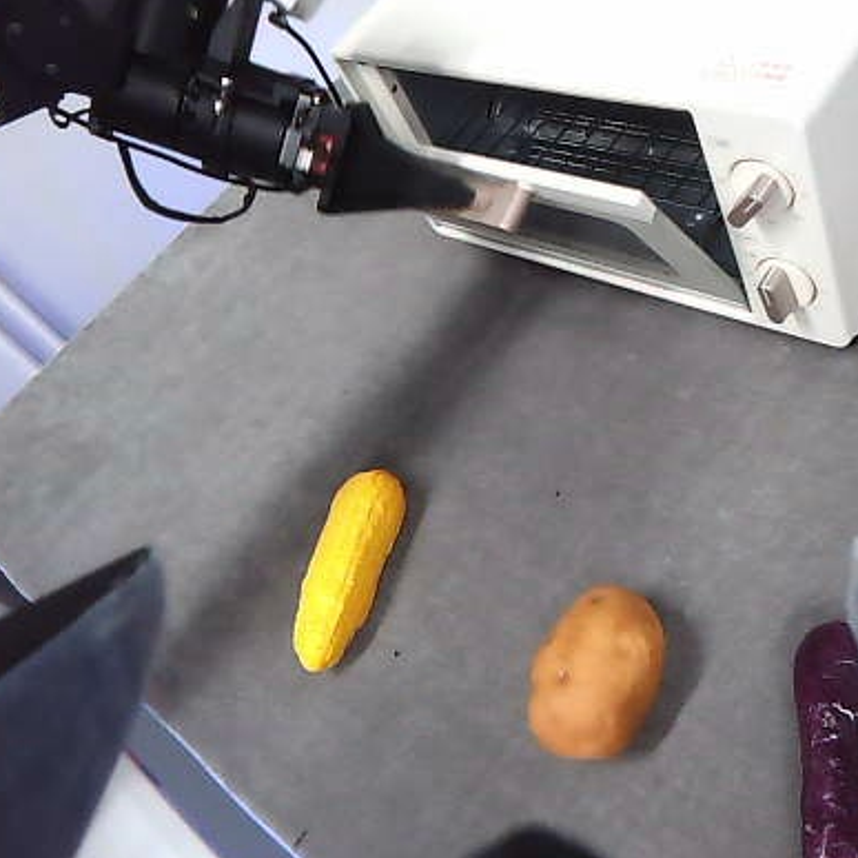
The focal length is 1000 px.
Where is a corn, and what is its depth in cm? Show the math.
Pixel: (366, 506)
Edge pixels: (308, 670), (382, 470)
Size in pixels = √((382 − 308)² + (670 − 470)²) = 213 px
Physical size ≈ 13.2 cm
Depth = focal length × physical size ÷ size in pixels = 1000 × 13.2 ÷ 213 = 62.0 cm
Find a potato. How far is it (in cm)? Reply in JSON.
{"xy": [599, 661], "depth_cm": 9.7}
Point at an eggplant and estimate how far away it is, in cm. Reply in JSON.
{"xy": [841, 732], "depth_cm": 45.8}
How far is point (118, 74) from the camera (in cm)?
50.3
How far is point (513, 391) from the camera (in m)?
0.708
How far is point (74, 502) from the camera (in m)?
0.805
